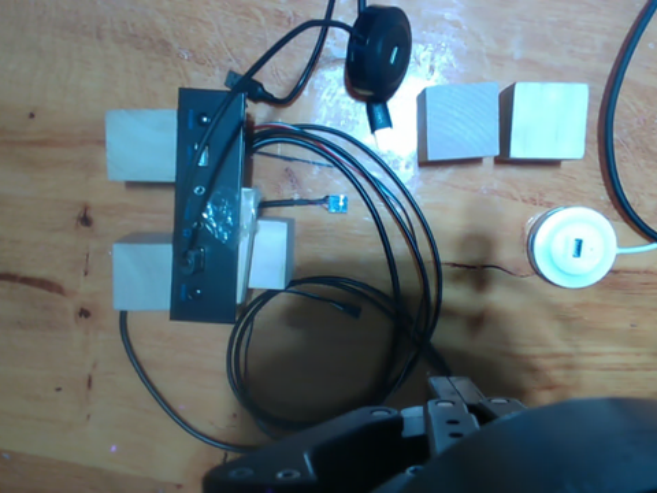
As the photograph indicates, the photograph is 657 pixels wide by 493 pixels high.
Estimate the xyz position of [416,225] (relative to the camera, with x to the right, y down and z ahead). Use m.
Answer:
(0.067, -0.016, 0.471)

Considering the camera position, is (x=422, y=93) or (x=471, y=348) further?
(x=471, y=348)

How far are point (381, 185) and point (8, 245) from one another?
11.47 inches

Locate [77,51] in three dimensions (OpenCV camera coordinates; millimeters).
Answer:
(-187, -145, 469)

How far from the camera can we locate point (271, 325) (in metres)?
0.48

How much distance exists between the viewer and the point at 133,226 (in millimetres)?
481

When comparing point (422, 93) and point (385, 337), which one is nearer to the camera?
point (422, 93)

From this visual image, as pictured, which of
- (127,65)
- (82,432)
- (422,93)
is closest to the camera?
(422,93)

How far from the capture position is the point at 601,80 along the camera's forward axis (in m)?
0.45

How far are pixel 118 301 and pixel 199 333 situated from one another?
0.08m

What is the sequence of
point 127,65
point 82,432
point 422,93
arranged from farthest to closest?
point 82,432 > point 127,65 > point 422,93

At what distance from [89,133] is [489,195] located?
1.004 ft

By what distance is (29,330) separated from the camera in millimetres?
495

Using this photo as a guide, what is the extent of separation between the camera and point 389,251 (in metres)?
0.47

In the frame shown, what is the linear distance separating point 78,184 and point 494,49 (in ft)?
1.08

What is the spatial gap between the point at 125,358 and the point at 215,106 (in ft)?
0.73

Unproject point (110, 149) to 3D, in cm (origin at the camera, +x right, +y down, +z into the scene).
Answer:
(-14.8, -6.5, 42.5)

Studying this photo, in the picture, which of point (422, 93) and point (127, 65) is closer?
point (422, 93)

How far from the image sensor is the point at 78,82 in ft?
1.55

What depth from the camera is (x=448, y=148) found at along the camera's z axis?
16.28 inches

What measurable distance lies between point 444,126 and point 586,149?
124 mm

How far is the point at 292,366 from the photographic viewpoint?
48.8cm

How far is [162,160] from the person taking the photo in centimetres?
42.2
